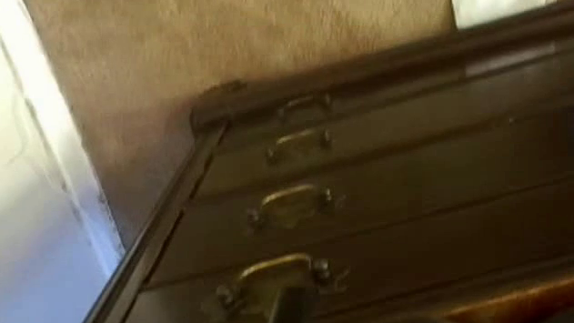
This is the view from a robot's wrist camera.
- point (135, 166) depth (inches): 44.8
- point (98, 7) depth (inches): 41.8
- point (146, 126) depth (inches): 43.9
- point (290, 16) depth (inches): 41.3
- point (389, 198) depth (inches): 20.8
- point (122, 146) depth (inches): 44.4
